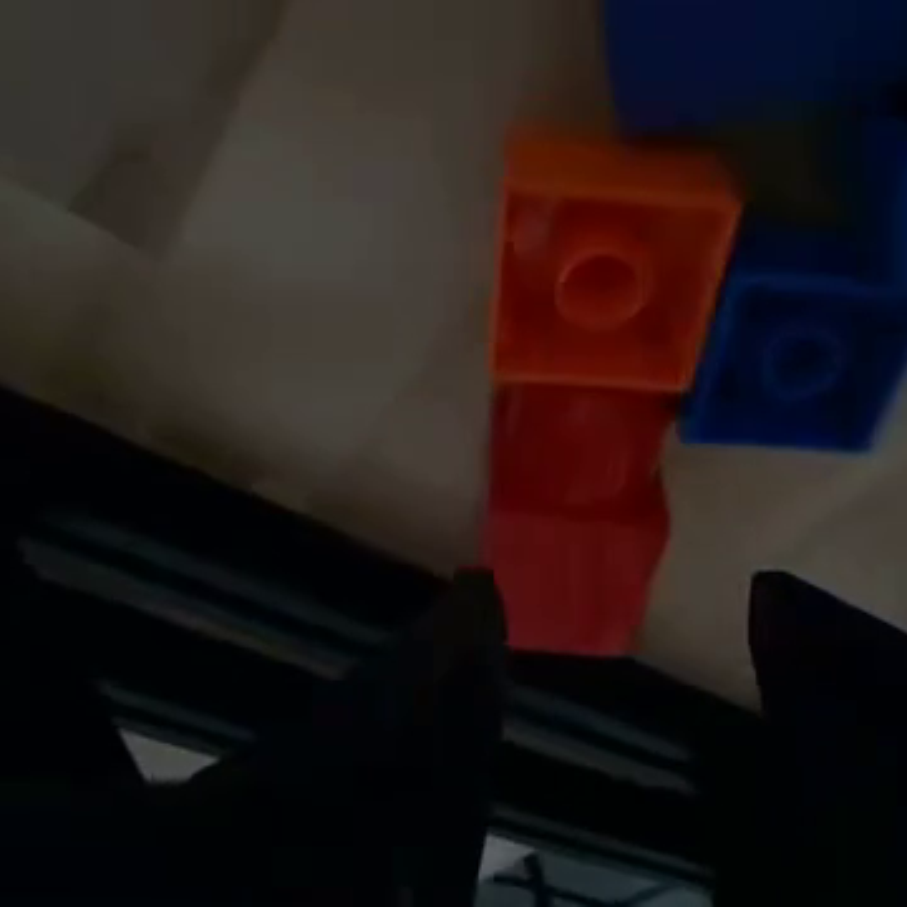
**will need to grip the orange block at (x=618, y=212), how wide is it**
3.1 centimeters

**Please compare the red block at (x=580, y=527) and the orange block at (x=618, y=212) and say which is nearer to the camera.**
the orange block

